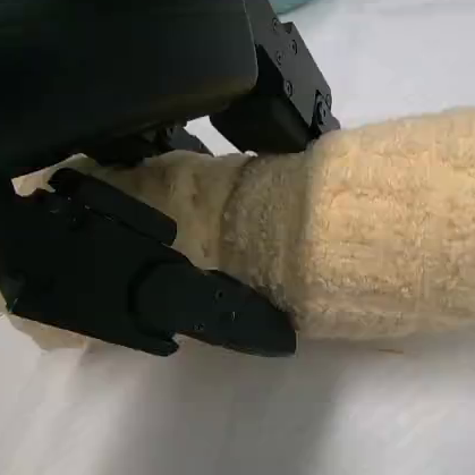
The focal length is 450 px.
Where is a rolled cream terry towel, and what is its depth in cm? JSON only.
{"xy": [395, 226], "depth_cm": 11.4}
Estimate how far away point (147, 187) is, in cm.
12.7
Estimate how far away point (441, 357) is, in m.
0.14
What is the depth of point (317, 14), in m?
0.28
